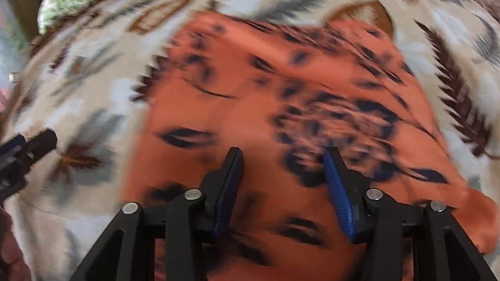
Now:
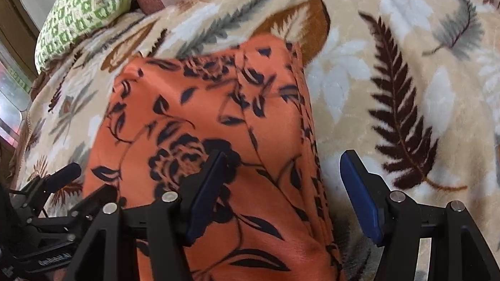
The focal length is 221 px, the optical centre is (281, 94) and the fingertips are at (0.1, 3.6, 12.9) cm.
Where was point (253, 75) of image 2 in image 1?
[364, 51]
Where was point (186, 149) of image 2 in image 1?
[326, 106]
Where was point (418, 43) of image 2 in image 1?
[467, 53]
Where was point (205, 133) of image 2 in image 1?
[345, 92]
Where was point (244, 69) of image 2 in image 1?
[355, 44]
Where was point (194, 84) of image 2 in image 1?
[304, 48]
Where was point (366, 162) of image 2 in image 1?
[450, 135]
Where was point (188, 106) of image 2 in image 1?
[305, 67]
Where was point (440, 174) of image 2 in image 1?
[495, 147]
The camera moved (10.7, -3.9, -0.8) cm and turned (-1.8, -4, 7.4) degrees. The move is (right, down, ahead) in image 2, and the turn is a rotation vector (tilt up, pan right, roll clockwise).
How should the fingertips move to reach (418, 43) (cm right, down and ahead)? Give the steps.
Match in image 1: (467, 53)
Lens distortion: too large to triangulate
Depth by eye ≈ 20.4 cm
Right of the camera ≈ 15.1 cm
Down from the camera ≈ -5.5 cm
From the fingertips = (right, down, depth) - fingertips = (15.1, -5.5, 20.4) - (0.1, 3.6, 12.9) = (15.0, -9.1, 7.5) cm
Would closing now pinch that exact spot? no
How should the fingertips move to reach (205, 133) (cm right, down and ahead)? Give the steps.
Match in image 1: (345, 92)
Lens distortion: small
With the camera's turn undone = (345, 92) rotated by (1.8, 4, -7.4) degrees = (361, 75)
Parallax in x = 361 - 205 = 156 px
Pixels from centre = 361 - 281 = 80 px
Depth = (focal length * move right - pixels from centre * move ahead) / parallax = (221 * 10.7 - 80 * (-0.8)) / 156 = (2364.7 - (-64)) / 156 = 2428.7 / 156 = 15.6 cm
Right of the camera ≈ -5.6 cm
Down from the camera ≈ 2.9 cm
From the fingertips = (right, down, depth) - fingertips = (-5.6, 2.9, 15.6) - (0.1, 3.6, 12.9) = (-5.7, -0.7, 2.7) cm
Would closing now pinch that exact spot? no
